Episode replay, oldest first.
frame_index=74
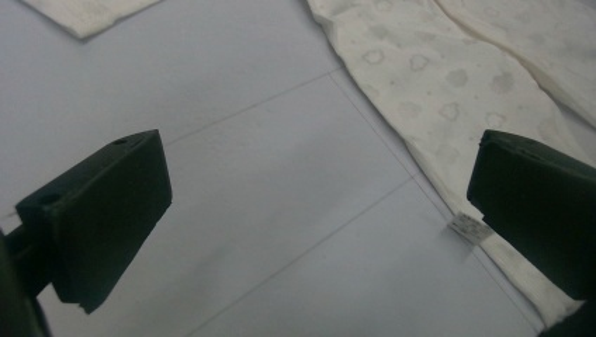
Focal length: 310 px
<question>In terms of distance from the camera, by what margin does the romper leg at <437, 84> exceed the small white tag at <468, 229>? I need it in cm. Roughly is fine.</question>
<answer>5</answer>
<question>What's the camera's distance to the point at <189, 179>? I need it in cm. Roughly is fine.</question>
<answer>17</answer>
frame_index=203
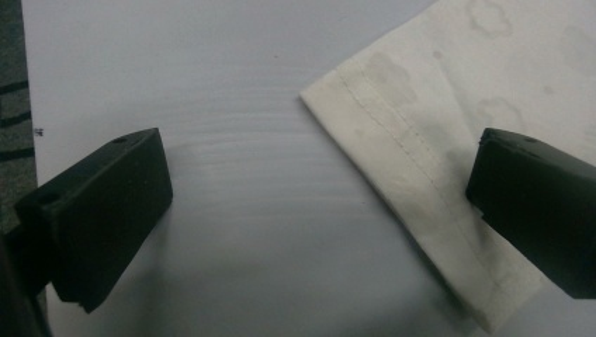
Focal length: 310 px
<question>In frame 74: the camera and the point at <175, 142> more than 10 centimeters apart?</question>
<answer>Yes</answer>
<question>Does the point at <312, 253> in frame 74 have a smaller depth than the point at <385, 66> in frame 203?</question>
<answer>No</answer>
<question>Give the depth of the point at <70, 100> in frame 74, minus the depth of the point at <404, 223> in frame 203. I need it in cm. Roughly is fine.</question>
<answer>8</answer>
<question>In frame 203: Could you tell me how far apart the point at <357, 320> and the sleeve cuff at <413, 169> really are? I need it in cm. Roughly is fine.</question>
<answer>5</answer>
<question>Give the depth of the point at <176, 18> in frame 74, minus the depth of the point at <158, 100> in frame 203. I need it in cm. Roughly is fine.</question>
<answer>12</answer>
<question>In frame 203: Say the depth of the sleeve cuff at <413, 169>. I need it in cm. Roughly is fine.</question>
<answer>10</answer>
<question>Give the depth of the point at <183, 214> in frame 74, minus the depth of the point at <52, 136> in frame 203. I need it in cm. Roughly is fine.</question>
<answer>7</answer>
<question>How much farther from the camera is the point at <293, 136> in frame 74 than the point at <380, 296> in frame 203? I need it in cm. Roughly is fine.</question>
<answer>10</answer>
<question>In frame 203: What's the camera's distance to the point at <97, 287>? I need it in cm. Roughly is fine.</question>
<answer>6</answer>
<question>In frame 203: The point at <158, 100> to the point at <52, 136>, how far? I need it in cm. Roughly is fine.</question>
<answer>3</answer>
